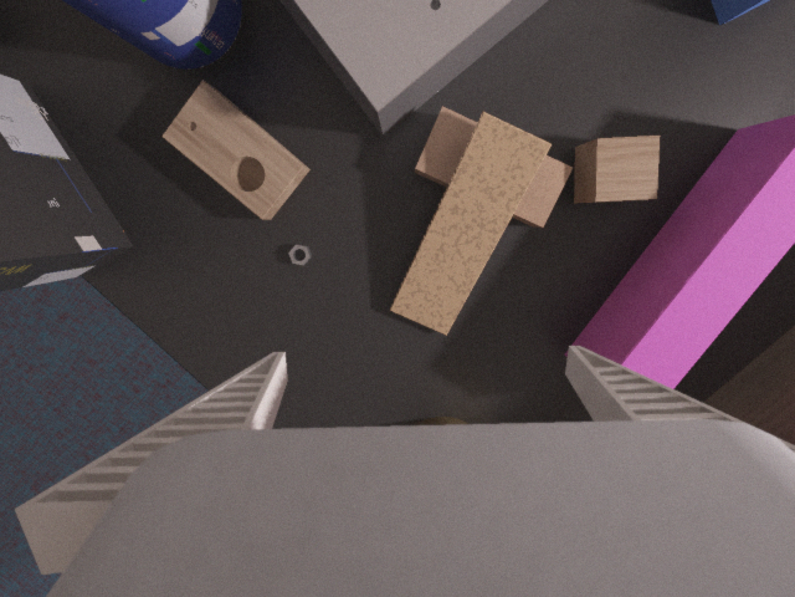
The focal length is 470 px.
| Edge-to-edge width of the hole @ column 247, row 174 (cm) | 2 |
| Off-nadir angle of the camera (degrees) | 10 |
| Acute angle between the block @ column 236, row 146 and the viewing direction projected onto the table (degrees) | 53 |
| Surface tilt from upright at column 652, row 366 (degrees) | 90 |
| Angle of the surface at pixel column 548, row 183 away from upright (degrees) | 90 |
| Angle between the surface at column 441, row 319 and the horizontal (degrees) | 16 |
